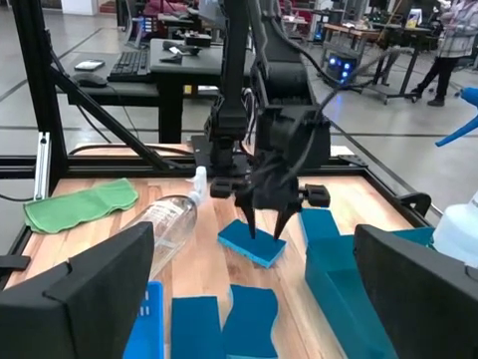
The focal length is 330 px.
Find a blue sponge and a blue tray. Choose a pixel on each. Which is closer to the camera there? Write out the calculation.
Blue sponge: at (259, 248), depth ~ 55.4 cm
Blue tray: at (141, 334), depth ~ 39.4 cm
Compare the depths: 39.4 < 55.4
Closer to the camera: blue tray
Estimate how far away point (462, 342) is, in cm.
6.4
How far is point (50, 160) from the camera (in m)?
0.662
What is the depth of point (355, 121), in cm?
392.2
